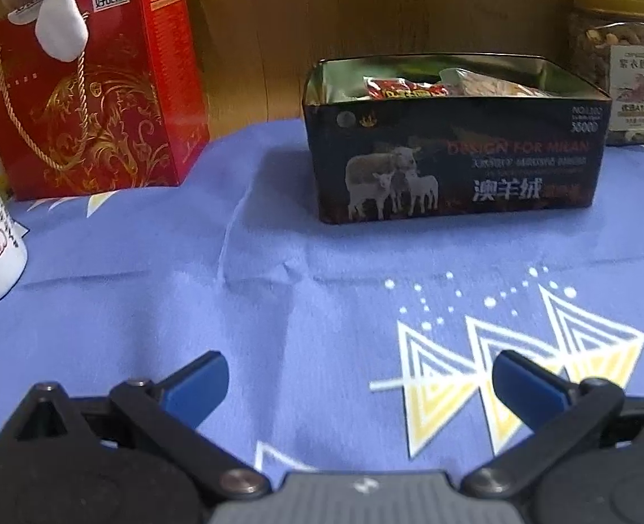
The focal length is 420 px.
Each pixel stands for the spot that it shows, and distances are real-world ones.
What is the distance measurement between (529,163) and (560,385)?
0.619ft

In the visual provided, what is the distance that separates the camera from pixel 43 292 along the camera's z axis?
262 mm

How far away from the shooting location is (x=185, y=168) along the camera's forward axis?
36.1 cm

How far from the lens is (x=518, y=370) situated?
119mm

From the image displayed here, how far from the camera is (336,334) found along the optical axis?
0.210 m

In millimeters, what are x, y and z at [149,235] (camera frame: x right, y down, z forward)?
(-125, -18, 287)

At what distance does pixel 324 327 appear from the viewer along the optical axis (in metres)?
0.213

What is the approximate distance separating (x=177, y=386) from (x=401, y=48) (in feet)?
1.293

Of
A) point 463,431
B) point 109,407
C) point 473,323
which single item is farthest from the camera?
point 473,323

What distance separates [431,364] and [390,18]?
0.340 meters

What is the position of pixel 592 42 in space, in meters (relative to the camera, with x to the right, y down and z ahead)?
(0.244, -0.204, 0.290)

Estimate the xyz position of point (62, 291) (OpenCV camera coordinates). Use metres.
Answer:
(-0.186, 0.021, 0.258)

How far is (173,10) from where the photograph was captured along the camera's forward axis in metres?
0.304

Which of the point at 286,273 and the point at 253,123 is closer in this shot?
the point at 286,273

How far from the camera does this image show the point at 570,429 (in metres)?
0.069

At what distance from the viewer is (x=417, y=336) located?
0.664 ft

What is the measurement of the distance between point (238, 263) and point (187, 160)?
16.4 centimetres

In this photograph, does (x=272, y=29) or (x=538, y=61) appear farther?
(x=272, y=29)

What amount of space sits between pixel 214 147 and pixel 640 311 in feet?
1.248

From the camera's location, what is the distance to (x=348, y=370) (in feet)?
0.637

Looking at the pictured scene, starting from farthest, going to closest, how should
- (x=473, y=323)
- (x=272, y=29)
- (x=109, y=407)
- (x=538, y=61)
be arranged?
(x=272, y=29), (x=538, y=61), (x=473, y=323), (x=109, y=407)

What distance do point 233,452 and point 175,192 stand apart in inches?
9.11

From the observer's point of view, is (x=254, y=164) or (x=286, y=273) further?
(x=254, y=164)
